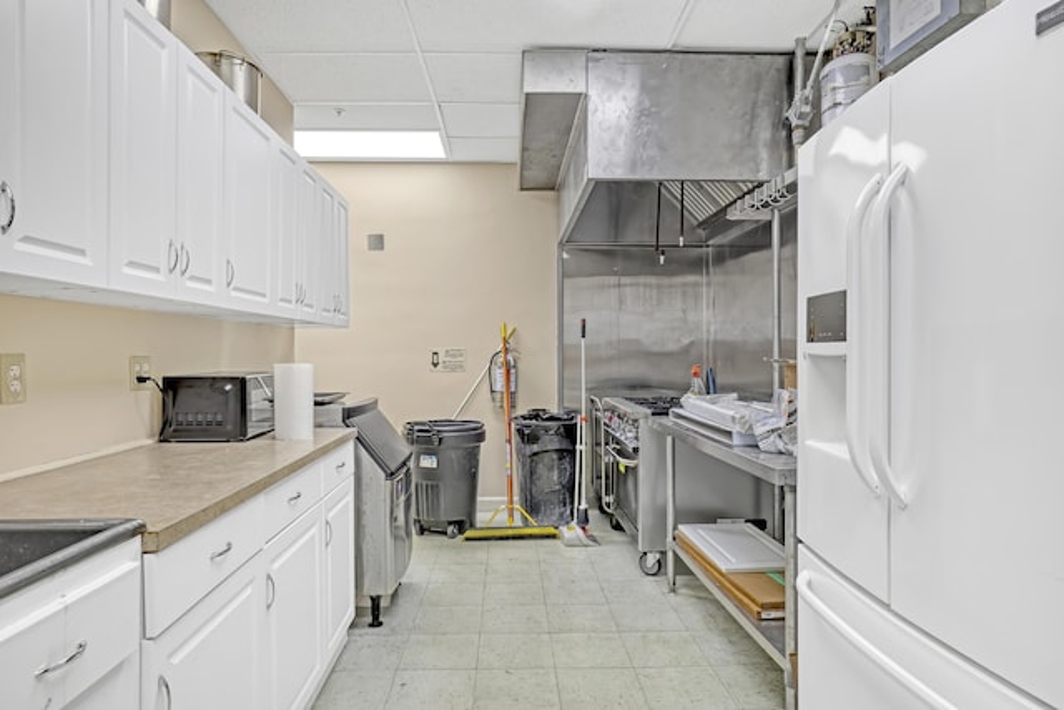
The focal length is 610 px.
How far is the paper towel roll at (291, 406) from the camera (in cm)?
253.7
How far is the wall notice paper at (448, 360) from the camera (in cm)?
497.3
